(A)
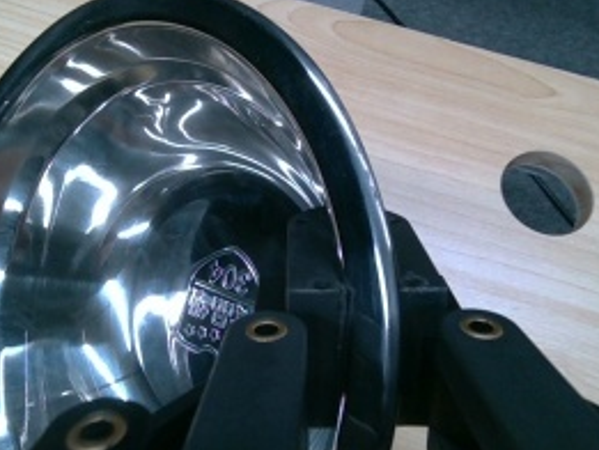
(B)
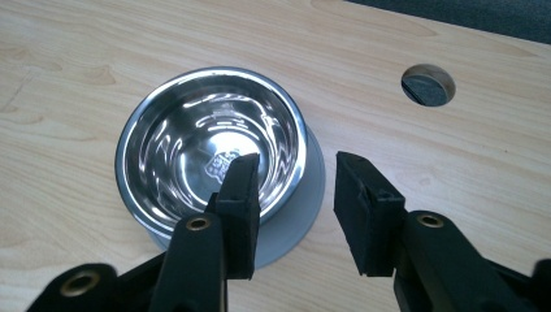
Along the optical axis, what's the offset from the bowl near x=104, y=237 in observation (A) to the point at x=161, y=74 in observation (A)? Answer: -1.3 inches.
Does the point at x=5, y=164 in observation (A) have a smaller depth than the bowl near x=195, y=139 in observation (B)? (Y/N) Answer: Y.
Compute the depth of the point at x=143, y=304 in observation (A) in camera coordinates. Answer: 6.5 inches.
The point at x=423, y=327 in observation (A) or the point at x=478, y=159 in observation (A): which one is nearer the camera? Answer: The point at x=423, y=327 in observation (A).
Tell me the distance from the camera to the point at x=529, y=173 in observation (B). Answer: 9.1 inches.
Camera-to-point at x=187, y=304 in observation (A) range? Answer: 6.2 inches.
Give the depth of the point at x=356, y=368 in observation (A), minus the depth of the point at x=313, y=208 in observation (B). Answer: -5.9 inches.
